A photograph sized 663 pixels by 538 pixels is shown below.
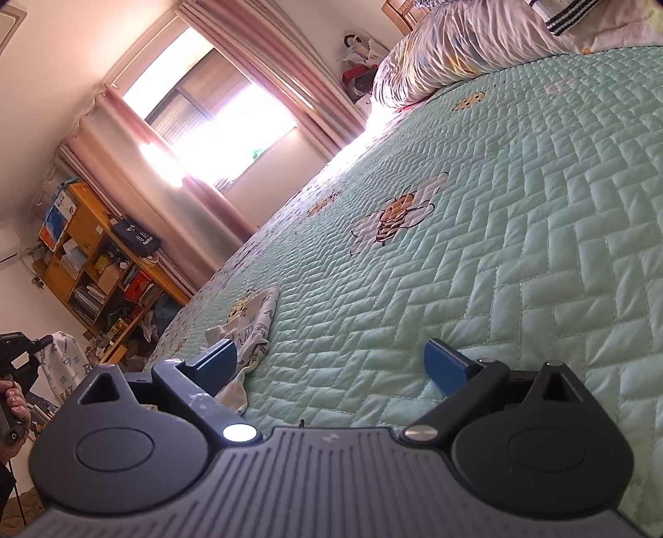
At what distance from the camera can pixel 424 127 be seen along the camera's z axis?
0.598 metres

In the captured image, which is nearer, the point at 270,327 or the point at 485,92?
the point at 270,327

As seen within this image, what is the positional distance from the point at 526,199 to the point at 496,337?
0.371 ft

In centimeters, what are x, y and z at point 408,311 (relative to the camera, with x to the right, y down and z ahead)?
(5.1, 2.7, 20.2)

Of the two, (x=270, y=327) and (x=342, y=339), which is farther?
(x=270, y=327)

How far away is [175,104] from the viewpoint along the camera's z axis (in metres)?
2.708

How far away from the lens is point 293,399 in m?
0.217

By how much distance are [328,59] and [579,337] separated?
107.80 inches

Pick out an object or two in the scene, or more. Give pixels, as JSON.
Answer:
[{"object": "crumpled printed cloth", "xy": [253, 331]}]

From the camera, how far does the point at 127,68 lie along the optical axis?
1863mm

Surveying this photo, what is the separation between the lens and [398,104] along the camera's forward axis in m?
1.081

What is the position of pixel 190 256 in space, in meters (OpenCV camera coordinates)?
(-1.155, -0.115, 2.343)

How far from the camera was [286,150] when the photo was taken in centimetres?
241.1

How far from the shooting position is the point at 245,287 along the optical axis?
721 millimetres

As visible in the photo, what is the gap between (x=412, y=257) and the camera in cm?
25.2

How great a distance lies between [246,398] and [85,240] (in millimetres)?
2589

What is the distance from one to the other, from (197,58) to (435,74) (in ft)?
9.821
